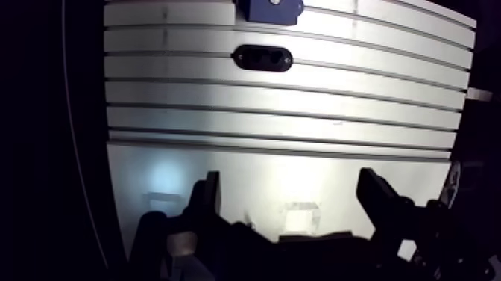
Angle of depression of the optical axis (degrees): 71
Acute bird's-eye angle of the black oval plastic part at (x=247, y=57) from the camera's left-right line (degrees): 4
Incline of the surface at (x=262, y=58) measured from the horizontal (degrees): 6
